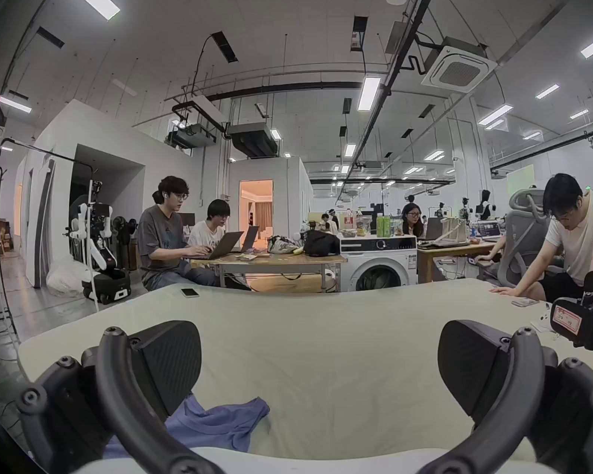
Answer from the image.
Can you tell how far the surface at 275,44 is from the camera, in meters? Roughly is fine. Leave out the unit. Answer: 3.54
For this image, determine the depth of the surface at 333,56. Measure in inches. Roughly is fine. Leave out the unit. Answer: 152
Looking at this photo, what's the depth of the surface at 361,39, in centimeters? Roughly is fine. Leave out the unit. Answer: 319
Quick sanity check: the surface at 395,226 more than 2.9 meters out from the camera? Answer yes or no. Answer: no
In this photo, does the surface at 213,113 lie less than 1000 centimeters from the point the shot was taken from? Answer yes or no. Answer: yes
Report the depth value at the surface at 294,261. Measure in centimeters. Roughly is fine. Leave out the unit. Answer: 133
